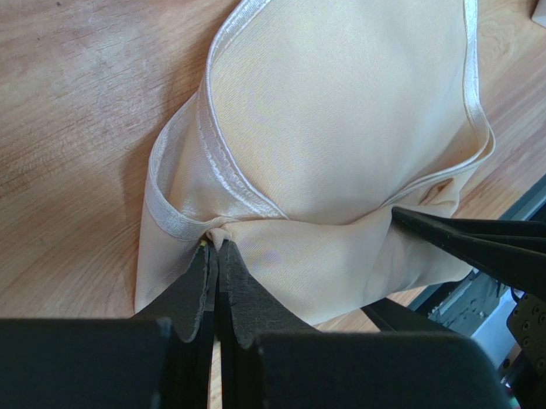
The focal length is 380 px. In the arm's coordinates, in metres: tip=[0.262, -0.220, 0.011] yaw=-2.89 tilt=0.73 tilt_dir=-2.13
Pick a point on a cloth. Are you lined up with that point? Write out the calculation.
Cloth: pixel (330, 130)
Spot straight below the gripper: (208, 242)
Error right in the image: about 0.064 m
Error up in the image: about 0.039 m
Image right, in the arm's axes = (cos(yaw), sin(yaw)) = (cos(-2.89), sin(-2.89)) = (-0.969, -0.249)
Image up, in the arm's axes = (-sin(yaw), cos(yaw)) = (0.249, -0.969)
Move = error right * image right + error up * image up = 0.064 * (-0.969, -0.249) + 0.039 * (0.249, -0.969) = (-0.052, -0.054) m
New position = tip + move = (0.262, -0.220) + (-0.052, -0.054) = (0.210, -0.274) m
Distance to move = sqrt((-0.052)^2 + (-0.054)^2) = 0.075 m
Lined up (within 0.02 m)? 0.075 >= 0.02, so no
